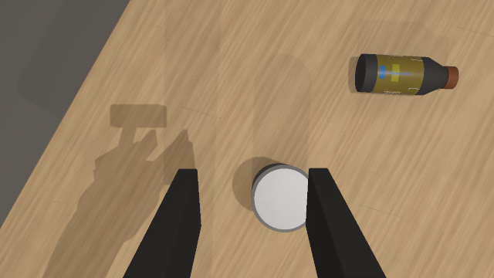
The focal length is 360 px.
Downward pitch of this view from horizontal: 87 degrees
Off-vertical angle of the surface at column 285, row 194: 90 degrees
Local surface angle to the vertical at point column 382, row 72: 82 degrees
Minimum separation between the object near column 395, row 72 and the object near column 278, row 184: 13 cm
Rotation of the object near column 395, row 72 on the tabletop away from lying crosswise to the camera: 3 degrees
